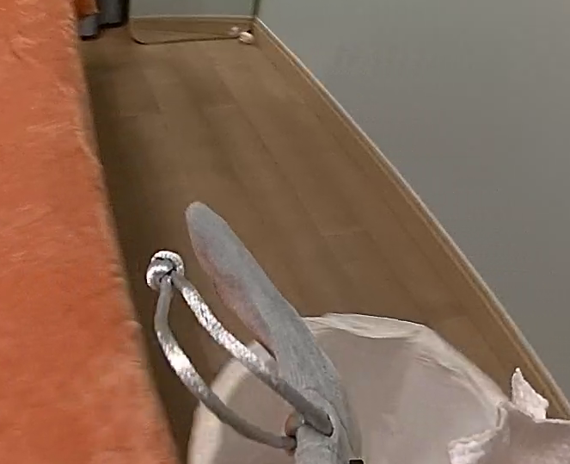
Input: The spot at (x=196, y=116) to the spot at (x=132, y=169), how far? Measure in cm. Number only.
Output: 32.0
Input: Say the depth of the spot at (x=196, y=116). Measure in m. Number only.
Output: 1.542
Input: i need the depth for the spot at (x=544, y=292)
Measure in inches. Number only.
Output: 38.4
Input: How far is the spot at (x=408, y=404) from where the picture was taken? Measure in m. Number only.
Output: 0.426
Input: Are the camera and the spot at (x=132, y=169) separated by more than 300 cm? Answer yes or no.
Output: no
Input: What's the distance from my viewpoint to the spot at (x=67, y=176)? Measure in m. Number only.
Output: 0.519
